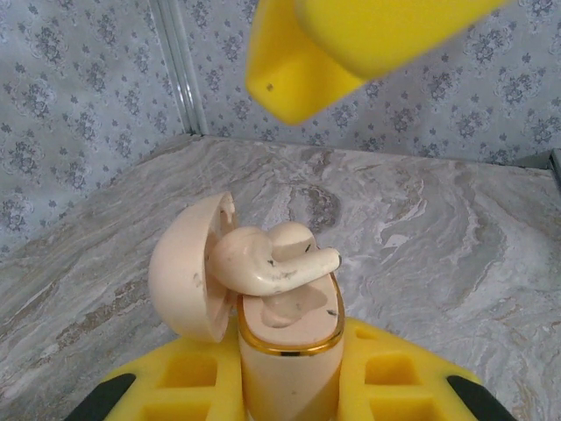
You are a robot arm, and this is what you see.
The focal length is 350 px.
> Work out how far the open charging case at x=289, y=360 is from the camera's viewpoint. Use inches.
2.4 inches.
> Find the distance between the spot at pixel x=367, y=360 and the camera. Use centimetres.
6.6 centimetres.
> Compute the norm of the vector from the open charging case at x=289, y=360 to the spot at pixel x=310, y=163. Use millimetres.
564 millimetres.
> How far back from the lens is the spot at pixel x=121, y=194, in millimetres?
587 millimetres.
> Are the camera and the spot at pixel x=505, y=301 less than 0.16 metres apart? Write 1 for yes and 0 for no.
0
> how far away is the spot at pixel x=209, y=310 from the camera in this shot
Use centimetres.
6.0 centimetres.
